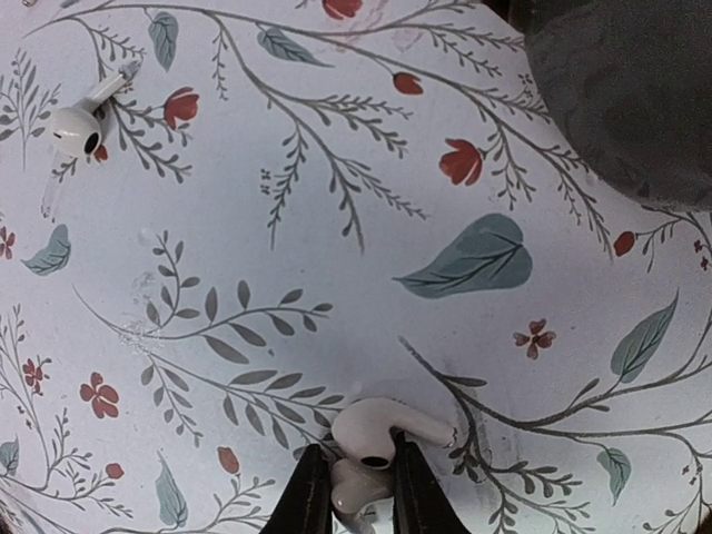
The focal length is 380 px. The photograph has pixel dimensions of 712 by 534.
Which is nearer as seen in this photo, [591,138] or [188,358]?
[591,138]

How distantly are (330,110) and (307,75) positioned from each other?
0.012 metres

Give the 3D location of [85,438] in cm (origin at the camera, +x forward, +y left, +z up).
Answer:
(10.0, 9.6, -6.1)

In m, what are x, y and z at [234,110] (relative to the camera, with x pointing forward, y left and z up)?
(0.091, 0.033, 0.041)

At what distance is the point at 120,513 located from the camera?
10.2 centimetres

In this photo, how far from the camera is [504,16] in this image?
0.069 m

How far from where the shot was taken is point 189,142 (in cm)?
9.2

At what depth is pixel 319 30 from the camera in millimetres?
89

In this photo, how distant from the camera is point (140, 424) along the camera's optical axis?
0.322 feet

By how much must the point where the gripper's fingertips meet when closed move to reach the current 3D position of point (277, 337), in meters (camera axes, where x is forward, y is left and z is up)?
(0.001, 0.022, 0.034)

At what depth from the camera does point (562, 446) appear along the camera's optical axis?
0.092 metres

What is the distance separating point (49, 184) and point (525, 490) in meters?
0.180

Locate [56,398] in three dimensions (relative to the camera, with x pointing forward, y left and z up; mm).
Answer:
(100, 108, -48)

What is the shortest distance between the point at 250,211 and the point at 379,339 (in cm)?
4.5

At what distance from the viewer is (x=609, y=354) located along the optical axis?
3.54 inches

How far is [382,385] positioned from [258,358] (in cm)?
3.3

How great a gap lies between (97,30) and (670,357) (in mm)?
218

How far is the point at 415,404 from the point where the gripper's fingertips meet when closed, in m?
0.021

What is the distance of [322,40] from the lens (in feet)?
0.293

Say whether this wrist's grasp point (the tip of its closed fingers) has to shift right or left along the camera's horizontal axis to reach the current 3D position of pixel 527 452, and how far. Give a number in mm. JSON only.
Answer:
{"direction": "right", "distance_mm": 48}

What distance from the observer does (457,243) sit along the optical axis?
91 millimetres

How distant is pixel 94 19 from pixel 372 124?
10.9 cm

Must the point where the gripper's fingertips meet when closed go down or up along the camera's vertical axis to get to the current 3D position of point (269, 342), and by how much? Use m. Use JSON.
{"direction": "up", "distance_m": 0.032}
